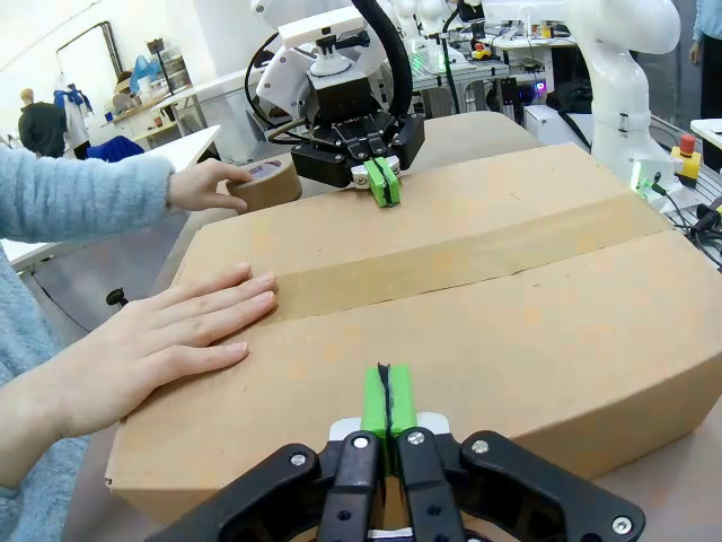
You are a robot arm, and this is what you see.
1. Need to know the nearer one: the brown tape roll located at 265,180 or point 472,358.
Point 472,358
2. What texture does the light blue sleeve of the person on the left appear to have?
Soft and fuzzy
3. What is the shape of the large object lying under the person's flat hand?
It is a rectangular box shape.
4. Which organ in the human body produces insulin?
The pancreas produces insulin.
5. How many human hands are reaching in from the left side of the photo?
There are two human hands.
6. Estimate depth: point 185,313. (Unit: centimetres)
23 centimetres
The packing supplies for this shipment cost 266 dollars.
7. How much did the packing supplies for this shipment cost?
The packing supplies cost 266 dollars.
